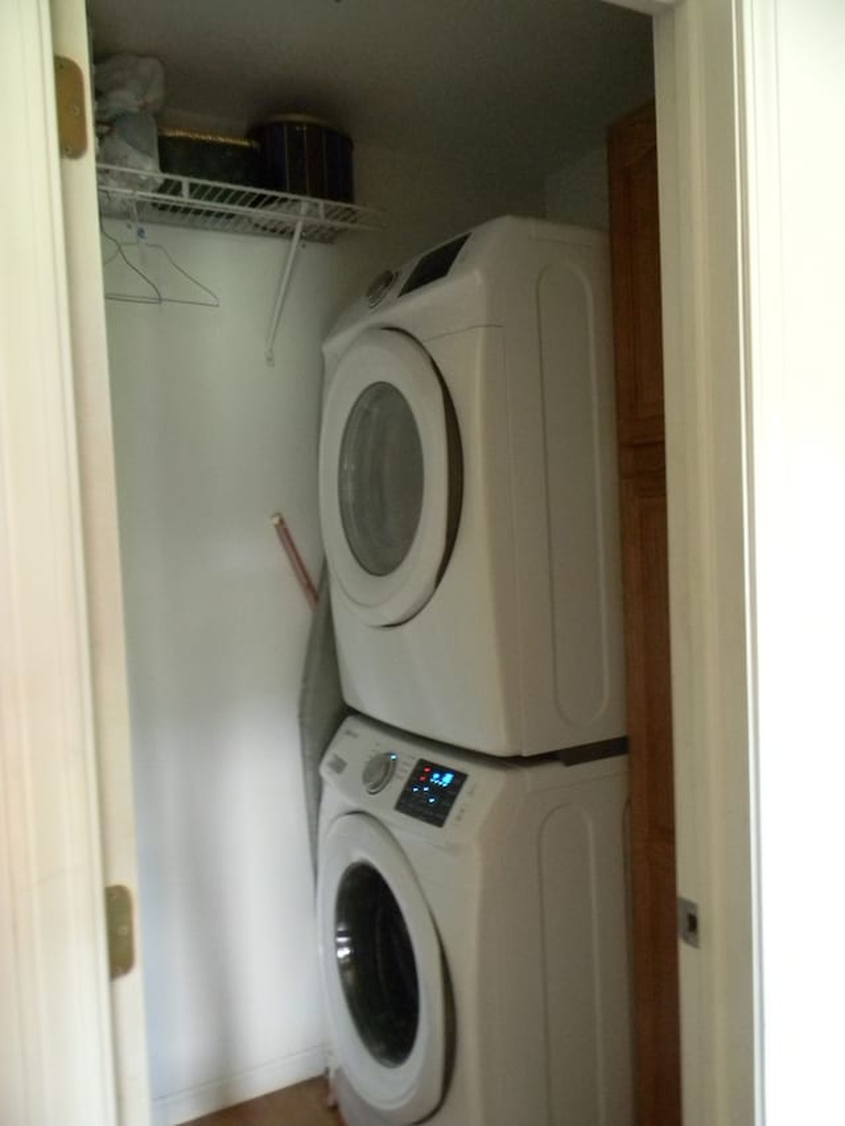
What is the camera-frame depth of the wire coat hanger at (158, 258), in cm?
201.8
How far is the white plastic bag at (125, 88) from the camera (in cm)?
175.4
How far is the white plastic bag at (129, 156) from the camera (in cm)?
174.9
